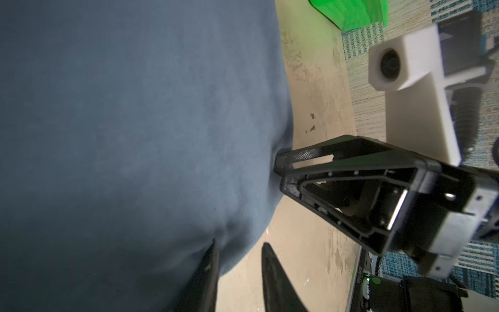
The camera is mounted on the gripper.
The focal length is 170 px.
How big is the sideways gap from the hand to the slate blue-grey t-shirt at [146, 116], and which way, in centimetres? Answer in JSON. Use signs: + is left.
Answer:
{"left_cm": 3.5}
